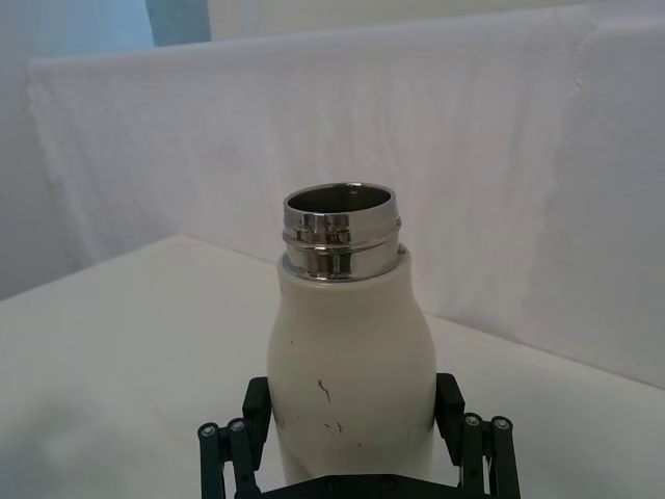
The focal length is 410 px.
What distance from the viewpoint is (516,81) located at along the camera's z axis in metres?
0.34

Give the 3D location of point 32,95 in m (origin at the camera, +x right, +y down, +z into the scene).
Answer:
(-0.612, -0.326, 0.819)

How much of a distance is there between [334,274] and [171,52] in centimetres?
58.3

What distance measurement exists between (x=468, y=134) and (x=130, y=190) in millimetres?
663

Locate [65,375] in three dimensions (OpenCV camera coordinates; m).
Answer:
(-0.281, 0.125, 0.423)

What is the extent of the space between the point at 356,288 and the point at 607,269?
1.071ft

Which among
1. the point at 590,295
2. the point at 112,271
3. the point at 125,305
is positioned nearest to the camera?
the point at 590,295

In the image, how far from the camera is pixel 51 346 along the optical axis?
0.47m

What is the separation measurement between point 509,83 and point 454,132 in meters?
0.06

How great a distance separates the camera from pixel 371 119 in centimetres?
43.9

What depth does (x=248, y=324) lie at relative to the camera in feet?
1.62

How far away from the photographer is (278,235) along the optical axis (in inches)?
23.61

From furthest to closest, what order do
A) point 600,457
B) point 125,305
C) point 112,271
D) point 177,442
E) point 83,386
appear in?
point 112,271, point 125,305, point 83,386, point 177,442, point 600,457

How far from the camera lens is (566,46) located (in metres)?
0.32

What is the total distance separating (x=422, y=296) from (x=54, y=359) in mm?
424

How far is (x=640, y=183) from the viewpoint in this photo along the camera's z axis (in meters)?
0.32

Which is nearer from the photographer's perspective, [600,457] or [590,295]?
[600,457]

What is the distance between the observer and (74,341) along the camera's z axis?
0.48 metres

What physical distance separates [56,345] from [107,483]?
24.2 cm

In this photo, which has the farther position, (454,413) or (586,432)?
(586,432)

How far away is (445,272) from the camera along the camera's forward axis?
1.504 ft

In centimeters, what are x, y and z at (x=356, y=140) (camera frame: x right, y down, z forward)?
(2.4, -13.0, 46.0)

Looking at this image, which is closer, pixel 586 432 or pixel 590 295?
pixel 586 432
